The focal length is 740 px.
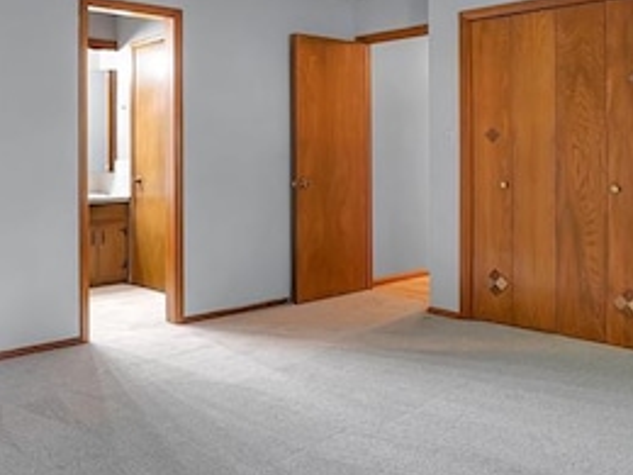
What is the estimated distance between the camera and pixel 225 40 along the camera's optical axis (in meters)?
5.11

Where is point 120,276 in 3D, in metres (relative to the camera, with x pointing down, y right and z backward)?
(0.32, -1.75, -6.58)

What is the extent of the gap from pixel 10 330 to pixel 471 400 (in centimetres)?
254

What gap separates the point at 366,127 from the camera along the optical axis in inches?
239

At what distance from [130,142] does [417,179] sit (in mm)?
2650

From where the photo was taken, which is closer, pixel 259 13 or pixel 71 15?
pixel 71 15

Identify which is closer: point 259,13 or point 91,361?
point 91,361

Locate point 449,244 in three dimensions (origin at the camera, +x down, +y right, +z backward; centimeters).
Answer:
(3, 92, -527)

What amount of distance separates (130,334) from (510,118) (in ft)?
9.27

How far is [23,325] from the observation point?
4279mm

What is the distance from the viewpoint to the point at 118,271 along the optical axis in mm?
6567

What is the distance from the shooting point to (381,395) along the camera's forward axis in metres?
3.63

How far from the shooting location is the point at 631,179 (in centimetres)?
432

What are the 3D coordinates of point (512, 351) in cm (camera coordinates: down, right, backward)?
(63, 112, -440)

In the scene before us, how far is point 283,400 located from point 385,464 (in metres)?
0.78

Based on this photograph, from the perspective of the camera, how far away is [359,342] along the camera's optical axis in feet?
15.1

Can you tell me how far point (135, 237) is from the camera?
6.50m

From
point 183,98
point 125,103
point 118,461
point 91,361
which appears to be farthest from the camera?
point 125,103

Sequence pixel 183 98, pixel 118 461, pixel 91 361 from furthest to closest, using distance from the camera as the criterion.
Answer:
pixel 183 98 → pixel 91 361 → pixel 118 461

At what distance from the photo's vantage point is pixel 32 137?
165 inches

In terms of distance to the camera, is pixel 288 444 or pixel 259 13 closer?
pixel 288 444

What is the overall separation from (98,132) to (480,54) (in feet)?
12.2

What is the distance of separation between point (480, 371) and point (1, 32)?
3.21 metres
